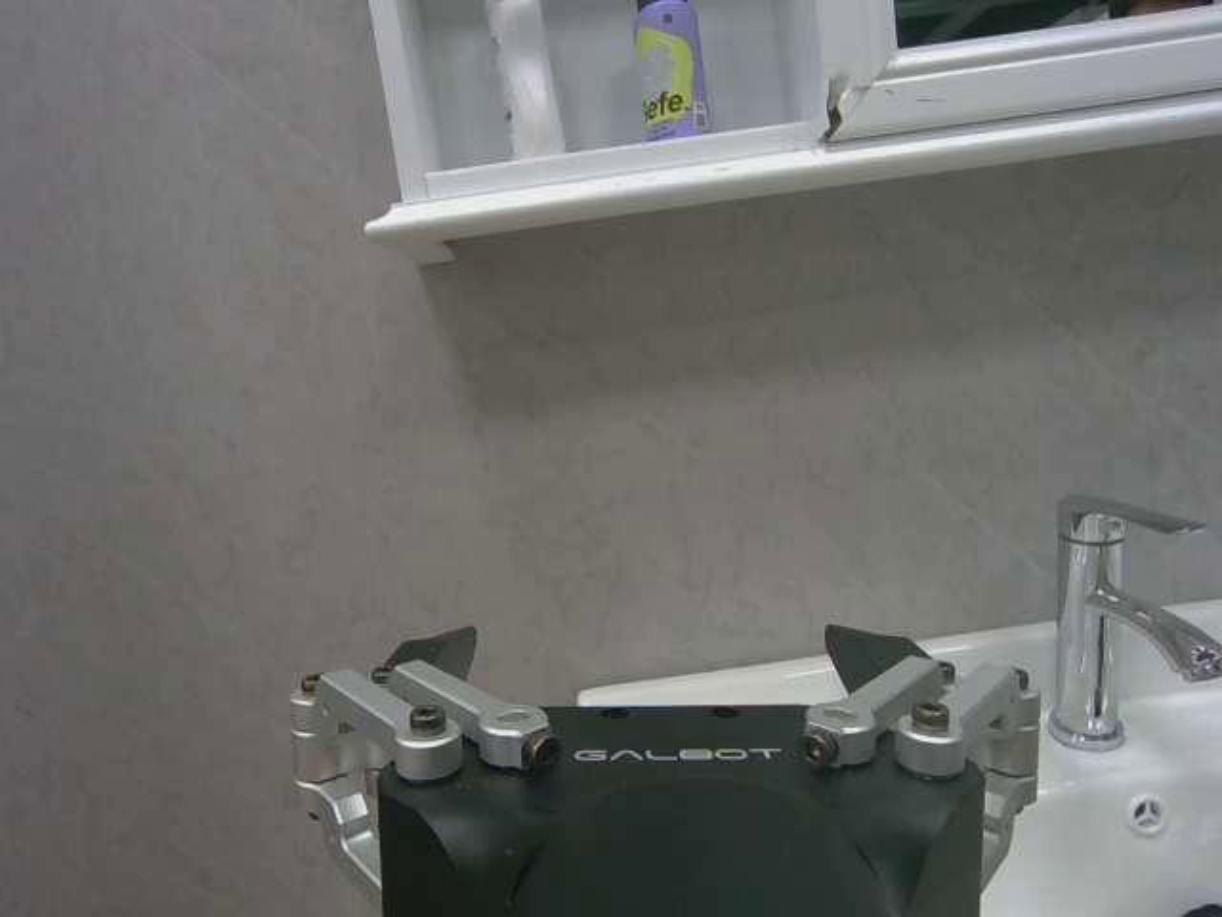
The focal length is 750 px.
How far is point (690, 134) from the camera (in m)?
0.505
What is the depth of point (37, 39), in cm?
55.7
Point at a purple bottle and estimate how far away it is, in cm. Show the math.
Position in the image: (669, 75)
Edge pixels: (640, 71), (701, 66)
Apparent size = sqrt((701 - 640)^2 + (71 - 66)^2) = 61 px
Physical size ≈ 4.1 cm
Distance from the camera = focal length * physical size / apparent size = 750 * 4.1 / 61 = 50.4 cm
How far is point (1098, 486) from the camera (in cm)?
62.6
